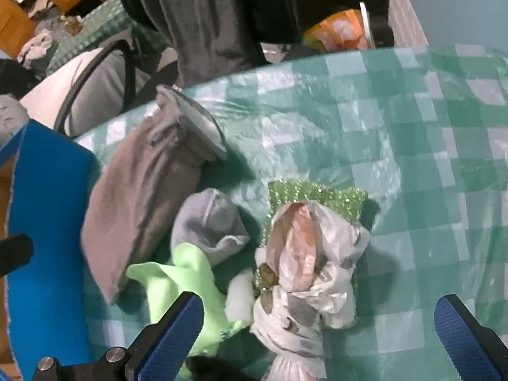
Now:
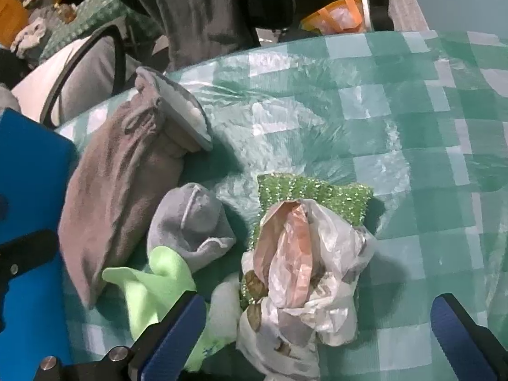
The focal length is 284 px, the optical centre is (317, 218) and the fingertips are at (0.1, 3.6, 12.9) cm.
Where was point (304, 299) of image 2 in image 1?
[309, 284]
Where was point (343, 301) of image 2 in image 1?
[342, 284]
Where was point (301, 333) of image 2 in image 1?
[307, 314]
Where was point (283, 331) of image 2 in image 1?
[291, 312]
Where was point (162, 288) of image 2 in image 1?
[185, 280]
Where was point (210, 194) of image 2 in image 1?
[227, 198]
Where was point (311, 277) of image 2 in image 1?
[315, 266]
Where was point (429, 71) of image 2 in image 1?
[419, 85]
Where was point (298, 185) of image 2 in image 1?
[303, 189]
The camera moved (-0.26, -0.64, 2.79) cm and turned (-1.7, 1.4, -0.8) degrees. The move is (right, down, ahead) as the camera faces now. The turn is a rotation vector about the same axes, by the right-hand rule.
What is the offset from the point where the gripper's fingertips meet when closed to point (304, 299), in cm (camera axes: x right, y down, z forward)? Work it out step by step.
Match in image 1: (309, 284)
Lens distortion: small
Without the rotation = (309, 284) rotated by (1.7, -1.4, 0.8) degrees = (301, 275)
Disparity in y = 275 − 299 = -24 px
Pixels from centre = 275 − 218 = 57 px
Depth = (focal length × move down − pixels from centre × move ahead) ÷ disparity = (284 × (-0.64) − 57 × 2.79) ÷ (-24) = (-181.76 − 159.03) ÷ (-24) = -340.79 ÷ (-24) = 14.2 cm
Right of the camera ≈ -0.7 cm
Down from the camera ≈ 4.2 cm
Offset = (right, down, depth) − fingertips = (-0.7, 4.2, 14.2) − (0.1, 3.6, 12.9) = (-0.8, 0.6, 1.3) cm
Is that point where the fingertips would close? maybe
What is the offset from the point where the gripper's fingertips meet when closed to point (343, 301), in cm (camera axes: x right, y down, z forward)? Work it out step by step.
Match in image 1: (342, 284)
Lens distortion: small
Without the rotation = (342, 284) rotated by (1.7, -1.4, 0.8) degrees = (334, 275)
Disparity in y = 275 − 301 = -26 px
Pixels from centre = 275 − 218 = 57 px
Depth = (focal length × move down − pixels from centre × move ahead) ÷ disparity = (284 × (-0.64) − 57 × 2.79) ÷ (-26) = (-181.76 − 159.03) ÷ (-26) = -340.79 ÷ (-26) = 13.1 cm
Right of the camera = (x − centre x) × depth ÷ focal length = (343 − 317) × 13.1 ÷ 284 = 1.2 cm
Down from the camera = (y − centre y) × depth ÷ focal length = (301 − 218) × 13.1 ÷ 284 = 3.8 cm
Offset = (right, down, depth) − fingertips = (1.2, 3.8, 13.1) − (0.1, 3.6, 12.9) = (1.1, 0.2, 0.2) cm
Is that point where the fingertips would close? yes
